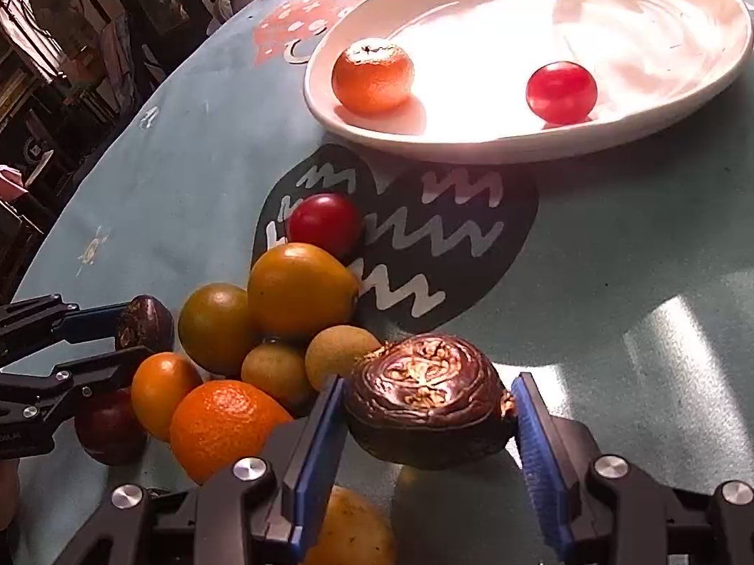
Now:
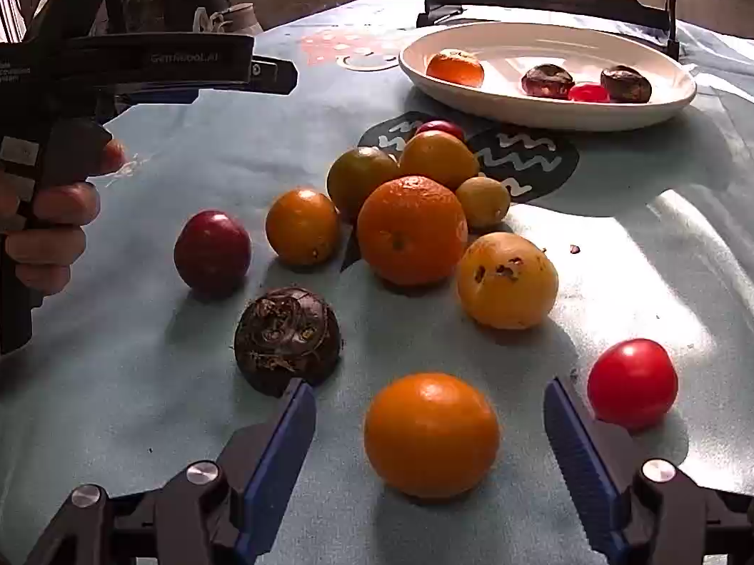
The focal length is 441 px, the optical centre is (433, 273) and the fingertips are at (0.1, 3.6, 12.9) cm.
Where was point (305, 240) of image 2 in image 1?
[163, 426]
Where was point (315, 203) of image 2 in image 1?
[169, 374]
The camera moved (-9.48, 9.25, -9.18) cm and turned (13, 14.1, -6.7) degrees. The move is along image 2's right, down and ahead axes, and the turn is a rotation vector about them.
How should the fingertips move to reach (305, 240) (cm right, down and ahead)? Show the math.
In image 1: (163, 426)
Lens distortion: too large to triangulate
Depth by eye: about 19.3 cm
Right of the camera: about -5.8 cm
Down from the camera: about -1.5 cm
From the fingertips = (right, down, depth) - fingertips = (-5.8, -1.5, 19.3) - (0.1, 3.6, 12.9) = (-5.9, -5.1, 6.4) cm
Is that point where the fingertips would close? no
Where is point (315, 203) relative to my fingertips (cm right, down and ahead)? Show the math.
In image 1: (169, 374)
Lens distortion: too large to triangulate
Depth by eye: about 19.7 cm
Right of the camera: about -5.4 cm
Down from the camera: about -3.3 cm
From the fingertips = (right, down, depth) - fingertips = (-5.4, -3.3, 19.7) - (0.1, 3.6, 12.9) = (-5.5, -6.9, 6.8) cm
Is that point where the fingertips would close? no
